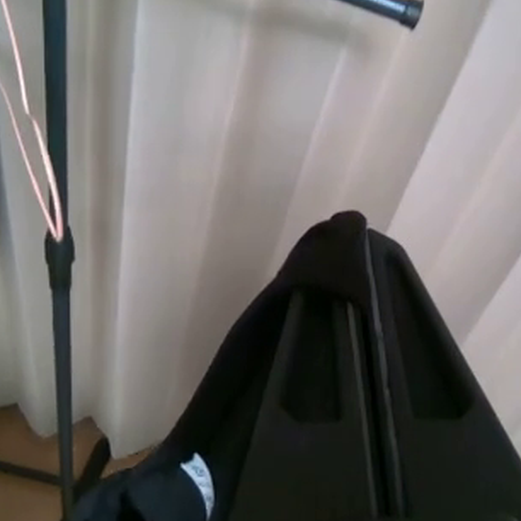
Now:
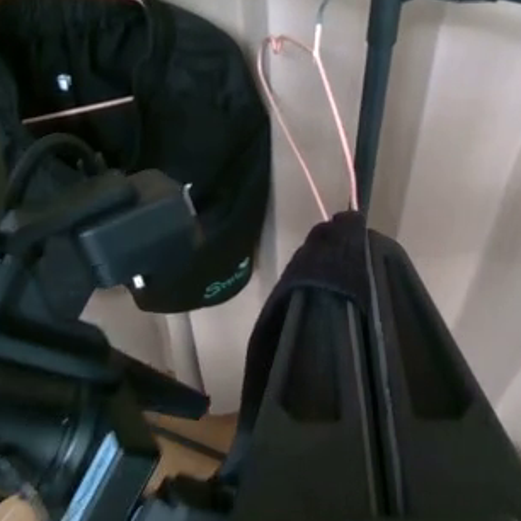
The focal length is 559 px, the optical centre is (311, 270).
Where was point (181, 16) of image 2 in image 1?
out of view
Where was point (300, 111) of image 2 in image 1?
[20, 58]
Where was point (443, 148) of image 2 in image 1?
[159, 103]
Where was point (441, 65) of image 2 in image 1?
[147, 20]
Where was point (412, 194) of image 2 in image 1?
[134, 147]
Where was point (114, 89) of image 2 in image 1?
out of view
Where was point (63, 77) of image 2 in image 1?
out of view
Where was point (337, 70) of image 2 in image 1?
hidden
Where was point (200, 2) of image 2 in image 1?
out of view
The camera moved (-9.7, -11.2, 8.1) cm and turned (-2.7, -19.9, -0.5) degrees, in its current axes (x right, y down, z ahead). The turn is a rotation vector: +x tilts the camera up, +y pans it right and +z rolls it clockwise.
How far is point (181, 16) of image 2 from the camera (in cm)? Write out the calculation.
Match in image 1: out of view, so can't triangulate
Estimated depth ≈ 60.5 cm
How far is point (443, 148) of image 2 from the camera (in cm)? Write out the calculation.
Match in image 1: (159, 103)
Lens distortion: small
With the camera's turn undone = (159, 103) rotated by (2.7, 19.9, 0.5) degrees = (358, 79)
Parallax in x = 358 - 443 = -85 px
Pixels from centre = 358 - 311 = 47 px
Depth = (focal length * move right - pixels from centre * move ahead) / parallax = (559 * (-9.7) - 47 * 8.1) / (-85) = (-5422.3 - 380.7) / (-85) = -5803 / (-85) = 68.3 cm
